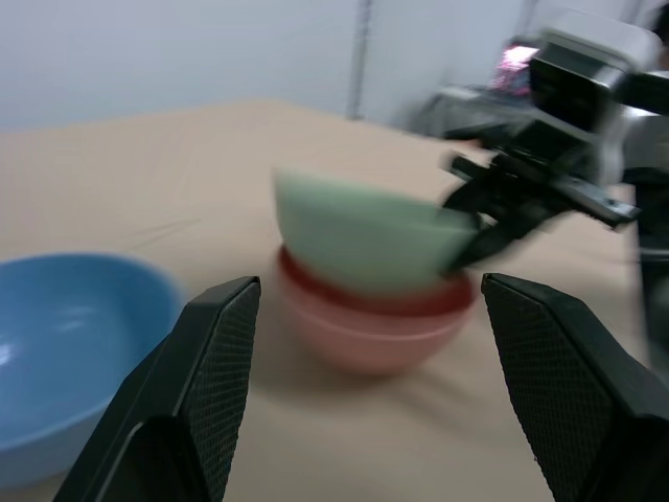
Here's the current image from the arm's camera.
Prompt: Is pixel (592, 435) farther from the camera than pixel (526, 133), or is it the other way around?
Response: Pixel (526, 133).

Prompt: Depth comparison between pixel (469, 260) and pixel (220, 402): which is farther?
Response: Pixel (469, 260).

Prompt: Can you measure pixel (470, 189) to pixel (549, 459)?
Response: 21.3 centimetres.

Prompt: Is it the case that pixel (549, 459) is closer to the camera than pixel (470, 189)? True or false?
Response: True.

Prompt: i need the depth for pixel (393, 395)
Response: 25.2 centimetres.

